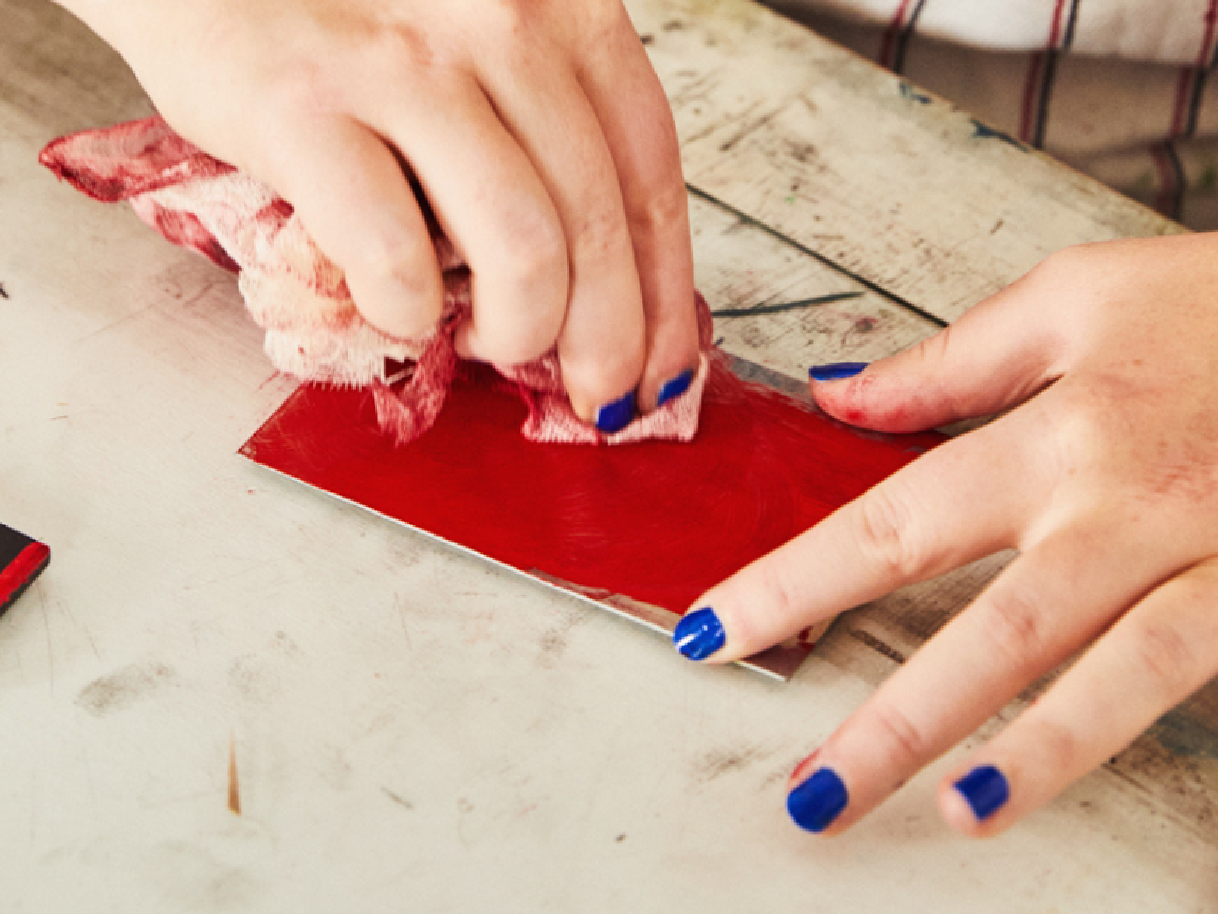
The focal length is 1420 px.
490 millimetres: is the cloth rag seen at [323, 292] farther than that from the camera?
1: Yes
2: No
2: No

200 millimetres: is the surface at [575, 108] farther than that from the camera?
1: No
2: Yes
2: Yes

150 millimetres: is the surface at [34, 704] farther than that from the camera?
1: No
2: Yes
2: Yes

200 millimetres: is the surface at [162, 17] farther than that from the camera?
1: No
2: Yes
2: Yes

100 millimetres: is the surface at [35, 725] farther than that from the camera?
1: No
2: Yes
2: Yes

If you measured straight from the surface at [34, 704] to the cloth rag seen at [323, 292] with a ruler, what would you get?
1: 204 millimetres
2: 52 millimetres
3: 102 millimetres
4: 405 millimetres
3: 102 millimetres

